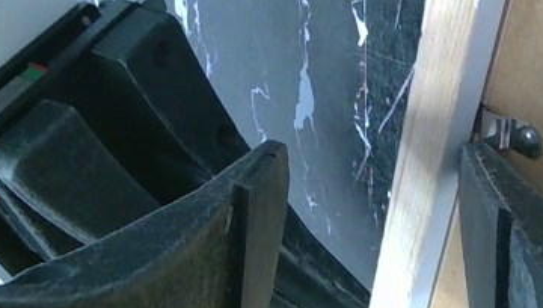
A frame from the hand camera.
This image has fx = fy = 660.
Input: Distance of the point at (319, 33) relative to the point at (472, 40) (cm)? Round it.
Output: 10 cm
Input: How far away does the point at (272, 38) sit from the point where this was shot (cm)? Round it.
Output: 25 cm
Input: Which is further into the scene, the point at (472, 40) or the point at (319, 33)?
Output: the point at (319, 33)
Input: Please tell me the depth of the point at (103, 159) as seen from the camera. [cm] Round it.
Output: 18 cm
